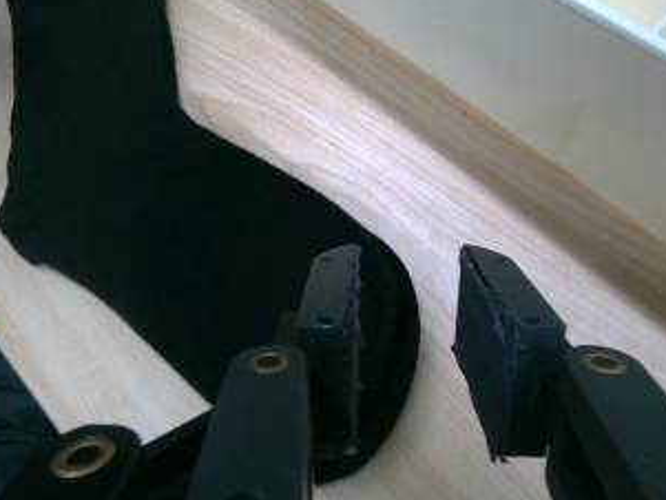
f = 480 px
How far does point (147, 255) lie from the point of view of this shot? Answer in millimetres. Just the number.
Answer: 195
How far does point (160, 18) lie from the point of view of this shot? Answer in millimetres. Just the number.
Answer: 231
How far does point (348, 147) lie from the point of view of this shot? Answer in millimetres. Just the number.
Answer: 191
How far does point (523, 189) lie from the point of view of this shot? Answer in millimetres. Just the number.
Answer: 170
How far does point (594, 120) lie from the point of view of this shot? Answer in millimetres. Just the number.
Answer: 127
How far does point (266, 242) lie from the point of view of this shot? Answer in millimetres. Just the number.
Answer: 185
